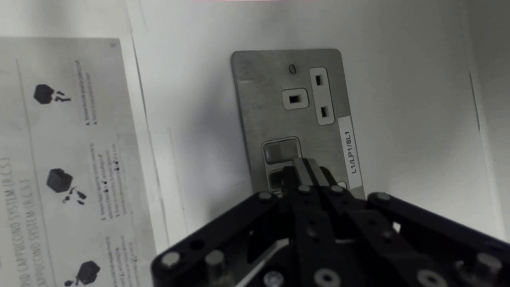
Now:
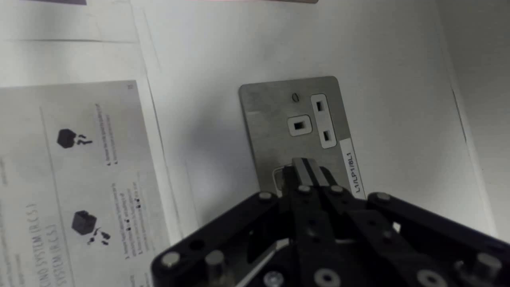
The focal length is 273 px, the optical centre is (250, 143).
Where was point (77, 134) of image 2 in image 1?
[55, 91]
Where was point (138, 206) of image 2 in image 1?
[117, 169]
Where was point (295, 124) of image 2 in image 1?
[291, 97]
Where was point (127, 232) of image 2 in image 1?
[104, 194]
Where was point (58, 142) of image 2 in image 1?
[35, 97]
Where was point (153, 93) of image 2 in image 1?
[138, 54]
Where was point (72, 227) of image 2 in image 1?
[47, 184]
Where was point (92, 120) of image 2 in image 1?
[71, 78]
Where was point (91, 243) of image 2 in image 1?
[66, 201]
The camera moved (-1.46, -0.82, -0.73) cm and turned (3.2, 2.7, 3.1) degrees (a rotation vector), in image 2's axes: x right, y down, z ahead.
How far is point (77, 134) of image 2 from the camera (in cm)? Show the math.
In image 1: (55, 91)
Lens distortion: small
With the camera's turn undone = (55, 91) rotated by (-3.2, -2.7, -3.1) degrees = (34, 116)
Disparity in x = 34 - 77 = -43 px
Pixels from centre = 34 - 250 = -216 px
Depth = (focal length · move right - pixels from centre · move ahead) / disparity = (273 · (-1.46) - (-216) · (-0.73)) / (-43) = (-398.58 - 157.68) / (-43) = -556.26 / (-43) = 12.9 cm
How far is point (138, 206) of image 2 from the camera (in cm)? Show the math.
In image 1: (117, 169)
Lens distortion: small
With the camera's turn undone = (117, 169) rotated by (-3.2, -2.7, -3.1) degrees = (102, 193)
Disparity in x = 102 - 138 = -36 px
Pixels from centre = 102 - 250 = -148 px
Depth = (focal length · move right - pixels from centre · move ahead) / disparity = (273 · (-1.46) - (-148) · (-0.73)) / (-36) = (-398.58 - 108.04) / (-36) = -506.62 / (-36) = 14.1 cm
